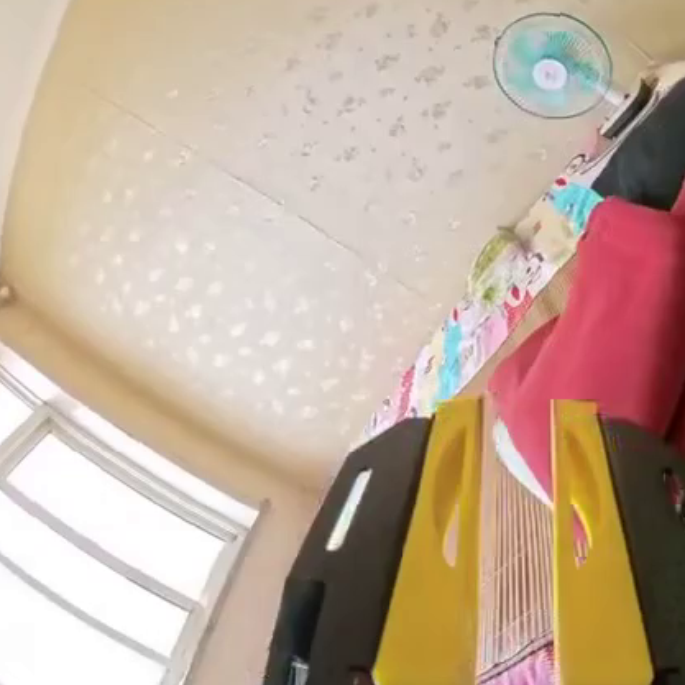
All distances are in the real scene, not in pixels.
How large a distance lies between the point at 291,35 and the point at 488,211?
124.0 cm

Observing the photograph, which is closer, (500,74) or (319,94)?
(500,74)

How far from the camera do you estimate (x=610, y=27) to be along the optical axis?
4.958 feet

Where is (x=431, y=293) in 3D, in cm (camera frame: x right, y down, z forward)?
(43.3, -25.1, 229.4)

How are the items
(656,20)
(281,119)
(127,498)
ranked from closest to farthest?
(656,20)
(281,119)
(127,498)

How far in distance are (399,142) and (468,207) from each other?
438mm

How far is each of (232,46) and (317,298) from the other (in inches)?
52.56

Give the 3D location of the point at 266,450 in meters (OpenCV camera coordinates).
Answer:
(-0.526, 0.701, 3.095)

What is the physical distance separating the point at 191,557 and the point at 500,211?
262.4 cm

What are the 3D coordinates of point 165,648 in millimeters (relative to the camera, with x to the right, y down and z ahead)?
(-1102, 1566, 2177)

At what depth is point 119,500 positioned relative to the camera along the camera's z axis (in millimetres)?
2780

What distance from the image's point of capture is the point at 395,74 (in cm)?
191.0

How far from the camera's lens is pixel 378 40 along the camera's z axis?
186.0cm

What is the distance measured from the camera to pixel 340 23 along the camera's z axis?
187.2cm

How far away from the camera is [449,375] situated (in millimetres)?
1720

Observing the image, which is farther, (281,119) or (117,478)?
(117,478)

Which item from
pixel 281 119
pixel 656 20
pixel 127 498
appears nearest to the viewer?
pixel 656 20

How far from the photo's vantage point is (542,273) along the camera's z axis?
1.351 m

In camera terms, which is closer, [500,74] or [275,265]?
[500,74]

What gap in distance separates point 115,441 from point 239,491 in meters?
0.898

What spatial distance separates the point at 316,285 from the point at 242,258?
436 mm

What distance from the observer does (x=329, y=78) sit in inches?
78.71

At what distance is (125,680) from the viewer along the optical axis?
1950mm
